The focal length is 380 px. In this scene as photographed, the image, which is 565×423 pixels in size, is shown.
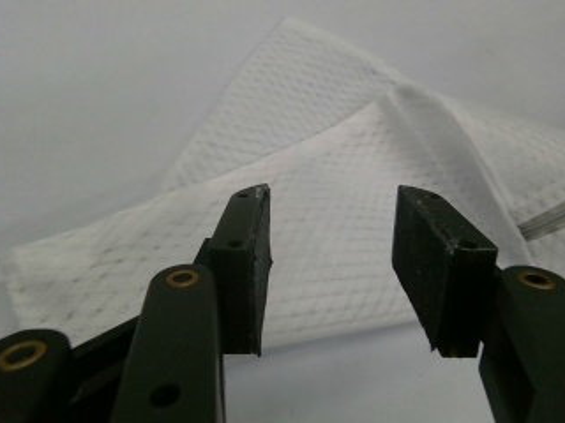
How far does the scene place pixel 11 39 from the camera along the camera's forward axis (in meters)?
0.180

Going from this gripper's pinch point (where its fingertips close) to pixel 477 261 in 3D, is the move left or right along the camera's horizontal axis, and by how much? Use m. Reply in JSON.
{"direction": "right", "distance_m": 0.026}

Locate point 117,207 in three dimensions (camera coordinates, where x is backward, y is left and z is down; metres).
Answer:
(-0.163, 0.069, -0.002)

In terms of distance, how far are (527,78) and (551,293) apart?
12.19 inches

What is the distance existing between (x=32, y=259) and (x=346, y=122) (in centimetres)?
16.5

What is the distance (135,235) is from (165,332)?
0.353ft

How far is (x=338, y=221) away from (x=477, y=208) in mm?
92

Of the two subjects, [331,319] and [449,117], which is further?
[449,117]

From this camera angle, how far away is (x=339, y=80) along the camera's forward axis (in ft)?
0.764

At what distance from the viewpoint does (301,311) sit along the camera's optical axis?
16.7 centimetres

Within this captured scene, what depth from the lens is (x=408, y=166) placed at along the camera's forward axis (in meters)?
0.220

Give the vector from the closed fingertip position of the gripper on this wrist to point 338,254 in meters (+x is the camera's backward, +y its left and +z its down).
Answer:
(-0.070, -0.013, 0.013)

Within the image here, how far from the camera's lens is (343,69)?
0.237 m

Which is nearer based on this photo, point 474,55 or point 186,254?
point 186,254

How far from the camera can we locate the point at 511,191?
0.236 meters

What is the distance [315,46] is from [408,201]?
172 mm

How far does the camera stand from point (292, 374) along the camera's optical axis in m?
0.154

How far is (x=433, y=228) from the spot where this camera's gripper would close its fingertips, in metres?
0.036

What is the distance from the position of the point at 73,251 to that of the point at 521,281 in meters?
0.150

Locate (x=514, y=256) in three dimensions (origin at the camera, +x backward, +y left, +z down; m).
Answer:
(-0.217, -0.135, 0.026)

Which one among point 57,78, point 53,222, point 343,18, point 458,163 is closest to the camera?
point 53,222

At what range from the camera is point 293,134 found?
0.205 metres

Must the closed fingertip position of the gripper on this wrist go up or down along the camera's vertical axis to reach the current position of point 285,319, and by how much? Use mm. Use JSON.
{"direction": "down", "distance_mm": 39}

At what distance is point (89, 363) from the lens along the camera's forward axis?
6.6 cm

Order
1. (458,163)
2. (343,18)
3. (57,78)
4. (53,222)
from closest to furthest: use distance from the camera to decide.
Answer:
(53,222) → (57,78) → (458,163) → (343,18)

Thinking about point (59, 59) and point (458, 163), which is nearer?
point (59, 59)

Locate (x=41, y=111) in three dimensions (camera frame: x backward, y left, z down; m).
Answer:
(-0.170, 0.106, -0.044)
